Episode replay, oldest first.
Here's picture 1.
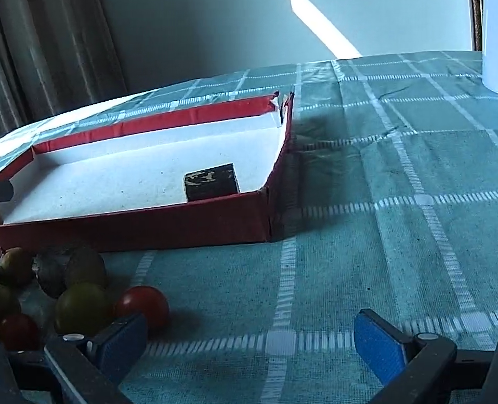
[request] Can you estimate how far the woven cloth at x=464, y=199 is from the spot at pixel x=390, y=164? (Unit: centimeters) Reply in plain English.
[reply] The actual distance between the spot at pixel x=390, y=164 and the woven cloth at x=464, y=199 is close to 7.1 cm.
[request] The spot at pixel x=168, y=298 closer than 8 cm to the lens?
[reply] No
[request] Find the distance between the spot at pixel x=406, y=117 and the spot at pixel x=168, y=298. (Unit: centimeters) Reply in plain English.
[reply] The 3D distance between the spot at pixel x=406, y=117 and the spot at pixel x=168, y=298 comes to 28.8 cm.
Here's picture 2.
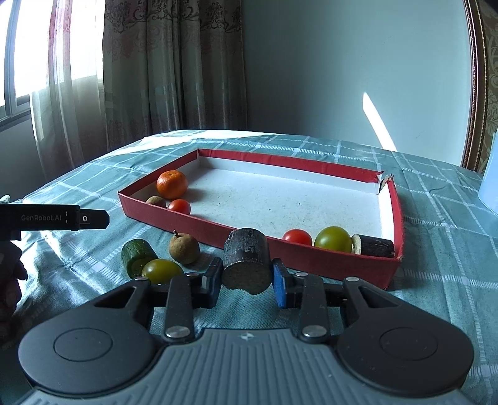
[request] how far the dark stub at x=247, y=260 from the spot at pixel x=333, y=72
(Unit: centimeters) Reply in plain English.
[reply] The distance of the dark stub at x=247, y=260 from the spot at pixel x=333, y=72 is about 116.2 cm.
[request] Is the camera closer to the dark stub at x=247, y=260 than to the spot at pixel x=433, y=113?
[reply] Yes
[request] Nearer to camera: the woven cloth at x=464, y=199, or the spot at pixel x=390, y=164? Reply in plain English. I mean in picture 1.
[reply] Between the spot at pixel x=390, y=164 and the woven cloth at x=464, y=199, the nearer to the camera turns out to be the woven cloth at x=464, y=199.
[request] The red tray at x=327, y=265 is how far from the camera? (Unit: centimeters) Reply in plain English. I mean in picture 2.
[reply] The camera is separated from the red tray at x=327, y=265 by 17.7 cm.
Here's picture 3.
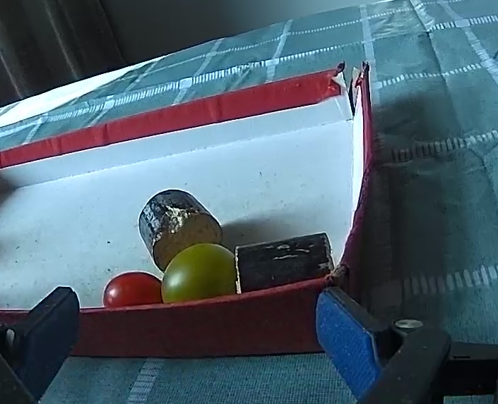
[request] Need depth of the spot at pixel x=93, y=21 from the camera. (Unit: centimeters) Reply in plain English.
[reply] The spot at pixel x=93, y=21 lies at roughly 134.0 cm from the camera.
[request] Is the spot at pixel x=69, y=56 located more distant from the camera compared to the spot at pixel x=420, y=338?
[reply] Yes
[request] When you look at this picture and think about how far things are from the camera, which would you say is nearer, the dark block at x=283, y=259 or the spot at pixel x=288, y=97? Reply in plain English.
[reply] Between the dark block at x=283, y=259 and the spot at pixel x=288, y=97, the lens is nearest to the dark block at x=283, y=259.
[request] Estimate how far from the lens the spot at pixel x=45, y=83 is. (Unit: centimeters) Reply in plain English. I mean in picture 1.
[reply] By my estimate, the spot at pixel x=45, y=83 is 106.3 cm from the camera.
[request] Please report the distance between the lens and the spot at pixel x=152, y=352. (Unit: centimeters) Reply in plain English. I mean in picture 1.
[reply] Along the camera's viewing axis, the spot at pixel x=152, y=352 is 17.5 cm out.
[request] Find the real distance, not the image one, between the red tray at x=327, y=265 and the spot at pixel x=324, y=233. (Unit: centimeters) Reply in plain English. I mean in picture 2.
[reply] Taking depth into account, the red tray at x=327, y=265 and the spot at pixel x=324, y=233 are 3.0 cm apart.
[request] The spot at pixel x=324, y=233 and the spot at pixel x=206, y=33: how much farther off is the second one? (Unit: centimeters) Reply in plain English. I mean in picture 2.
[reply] The difference in camera distance, the spot at pixel x=206, y=33 minus the spot at pixel x=324, y=233, is 80.9 cm.
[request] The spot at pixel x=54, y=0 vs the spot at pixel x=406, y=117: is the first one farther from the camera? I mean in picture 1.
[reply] Yes
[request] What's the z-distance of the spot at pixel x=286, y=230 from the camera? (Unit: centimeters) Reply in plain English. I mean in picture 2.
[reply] The scene depth at the spot at pixel x=286, y=230 is 25.1 cm.
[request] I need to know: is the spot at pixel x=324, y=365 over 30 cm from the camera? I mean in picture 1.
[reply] No
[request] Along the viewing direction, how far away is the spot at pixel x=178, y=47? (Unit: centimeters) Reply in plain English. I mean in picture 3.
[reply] Looking through the camera, the spot at pixel x=178, y=47 is about 133.5 cm away.
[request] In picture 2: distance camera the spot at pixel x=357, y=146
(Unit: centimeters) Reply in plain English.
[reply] The scene depth at the spot at pixel x=357, y=146 is 56.2 cm.
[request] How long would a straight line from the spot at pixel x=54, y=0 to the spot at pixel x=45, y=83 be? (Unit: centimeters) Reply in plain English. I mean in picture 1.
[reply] The straight-line distance between the spot at pixel x=54, y=0 and the spot at pixel x=45, y=83 is 33.2 cm.
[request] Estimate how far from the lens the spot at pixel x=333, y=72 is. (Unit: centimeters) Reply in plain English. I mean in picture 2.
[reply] The distance between the lens and the spot at pixel x=333, y=72 is 94.9 cm.
